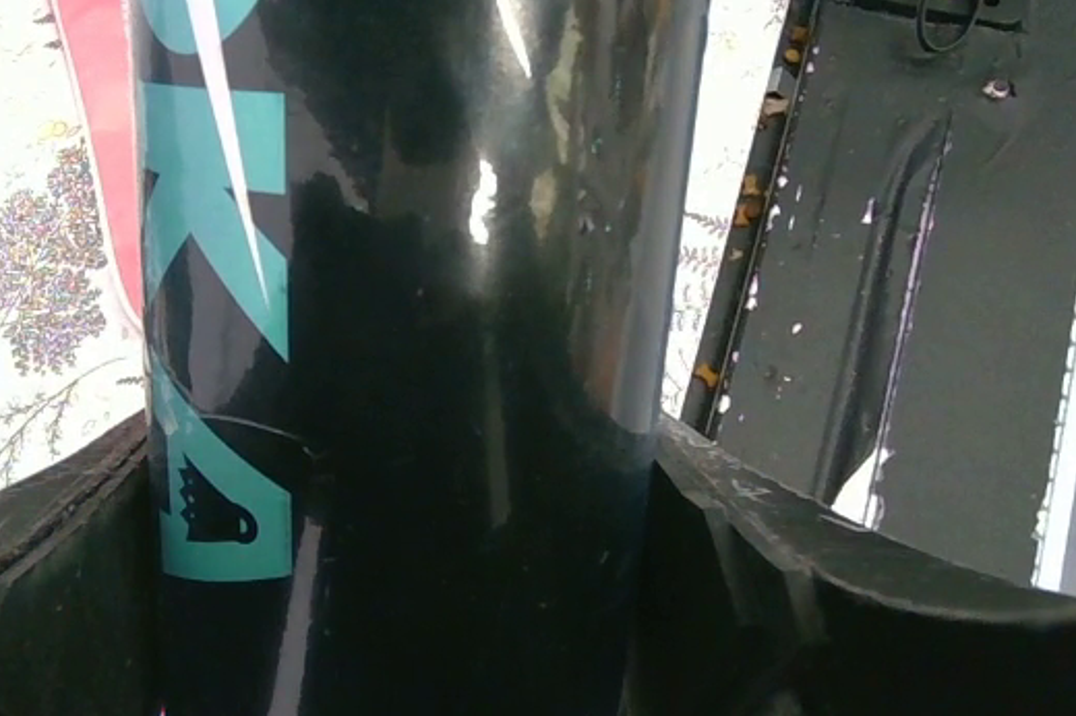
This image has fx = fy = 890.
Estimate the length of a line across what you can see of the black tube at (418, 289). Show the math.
Actual span: about 5.2 cm
Edge pixels: (147, 289), (669, 289)
Span in pixels = 669 - 147 = 522 px
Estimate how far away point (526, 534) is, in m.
0.087
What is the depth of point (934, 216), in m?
0.362
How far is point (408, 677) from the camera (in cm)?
8.9
